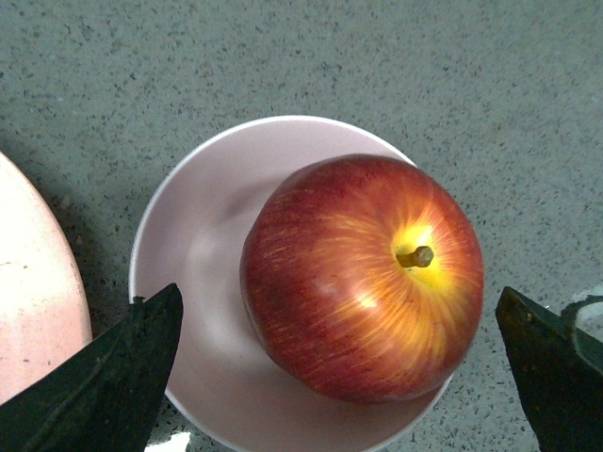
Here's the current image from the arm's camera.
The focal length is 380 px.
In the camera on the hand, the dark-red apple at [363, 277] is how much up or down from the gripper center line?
That's 0.009 m up, gripper frame.
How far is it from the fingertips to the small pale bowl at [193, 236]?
About 0.072 m.
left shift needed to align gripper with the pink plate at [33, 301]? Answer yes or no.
yes
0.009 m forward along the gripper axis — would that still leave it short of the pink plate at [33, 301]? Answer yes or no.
yes
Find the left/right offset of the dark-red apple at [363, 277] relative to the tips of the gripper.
Roughly 0.006 m to the right.
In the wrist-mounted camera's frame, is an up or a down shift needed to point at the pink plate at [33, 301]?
Move down in the image.
